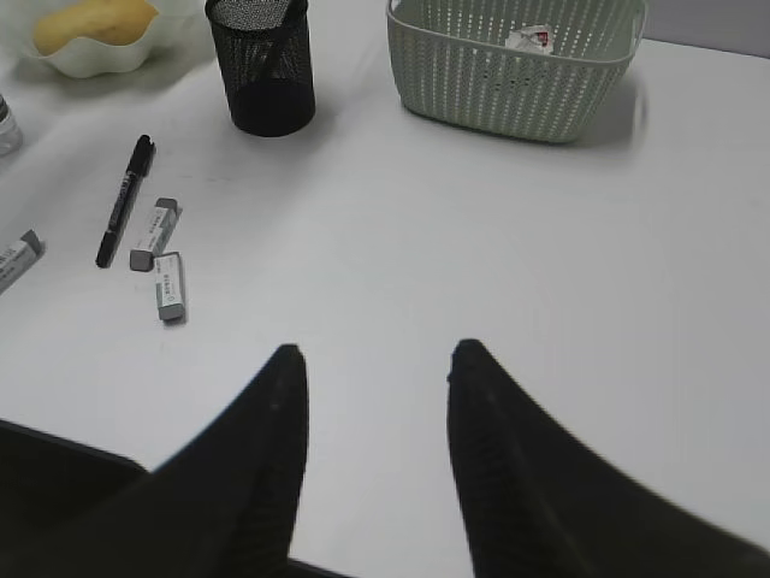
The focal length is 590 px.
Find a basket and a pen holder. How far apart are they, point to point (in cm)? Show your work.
Basket: at (458, 75), depth ≈ 47.4 cm
Pen holder: at (260, 35), depth ≈ 44.6 cm
Gap across the image ≈ 15.4 cm
Depth gap = 47.4 − 44.6 = 2.8 cm
Distance = √(gap across the image² + depth gap²) = √(15.4² + 2.8²) = 15.7 cm
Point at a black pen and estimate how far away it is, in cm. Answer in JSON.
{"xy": [137, 169], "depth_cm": 47.1}
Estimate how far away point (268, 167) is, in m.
0.485
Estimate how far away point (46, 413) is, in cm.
35.1
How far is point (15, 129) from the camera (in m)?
0.489
